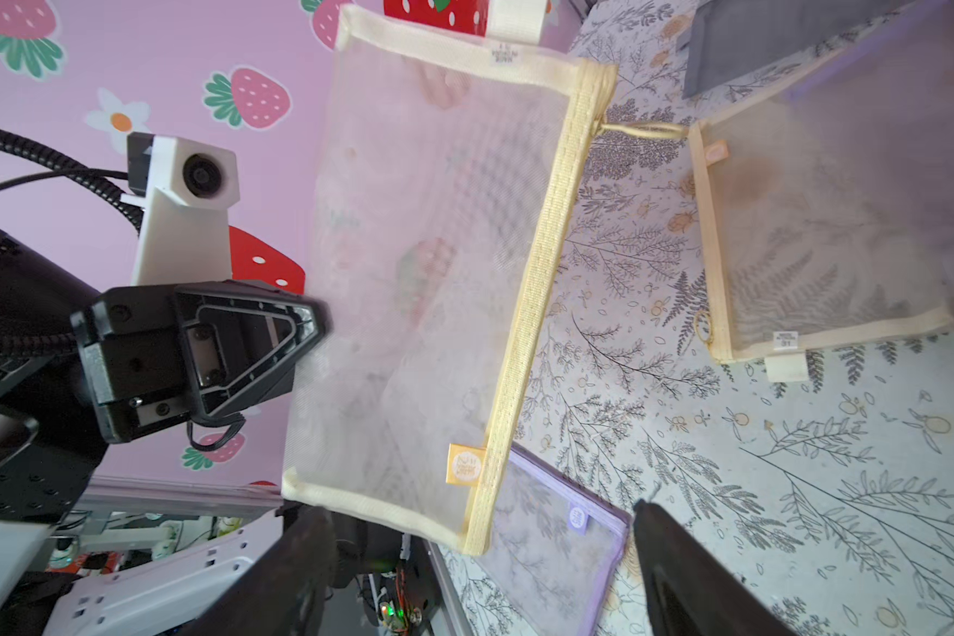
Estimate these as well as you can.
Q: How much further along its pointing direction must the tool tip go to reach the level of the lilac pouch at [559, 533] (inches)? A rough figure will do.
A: 6 inches
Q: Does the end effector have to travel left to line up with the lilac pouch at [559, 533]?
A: no
